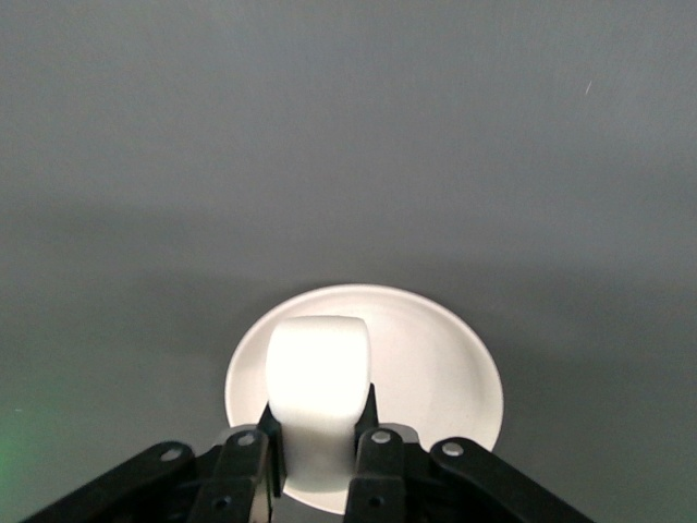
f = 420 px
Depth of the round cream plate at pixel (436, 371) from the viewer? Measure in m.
The round cream plate at pixel (436, 371) sits about 0.310 m away.
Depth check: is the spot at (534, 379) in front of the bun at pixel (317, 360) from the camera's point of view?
No.
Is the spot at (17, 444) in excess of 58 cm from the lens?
No.
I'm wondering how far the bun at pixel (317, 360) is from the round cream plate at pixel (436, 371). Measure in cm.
Estimated: 19.2 cm.
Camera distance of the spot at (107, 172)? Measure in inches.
Approximately 11.2 in.
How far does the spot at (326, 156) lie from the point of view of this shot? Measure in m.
0.270 m.
